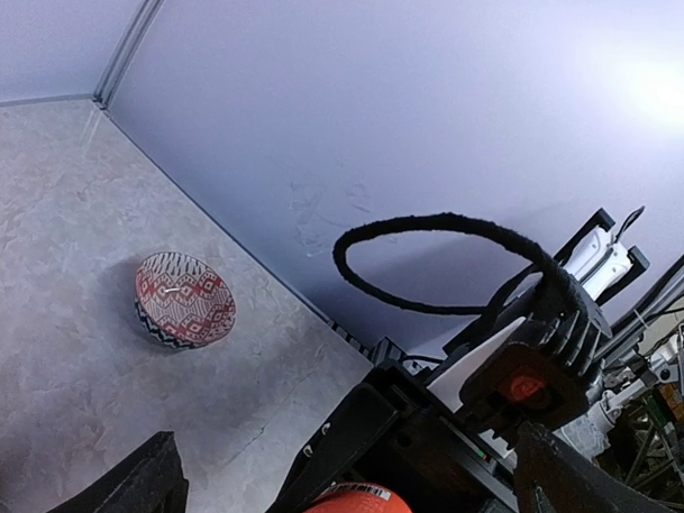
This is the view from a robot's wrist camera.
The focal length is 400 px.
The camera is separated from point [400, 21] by 20.4 inches.
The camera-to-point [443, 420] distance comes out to 6.4 inches.
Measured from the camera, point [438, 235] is 23.9 inches away.
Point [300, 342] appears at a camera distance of 21.3 inches.
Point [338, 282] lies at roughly 26.9 inches from the camera.
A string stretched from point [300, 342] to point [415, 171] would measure 12.0 inches.
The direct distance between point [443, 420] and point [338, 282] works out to 20.6 inches.
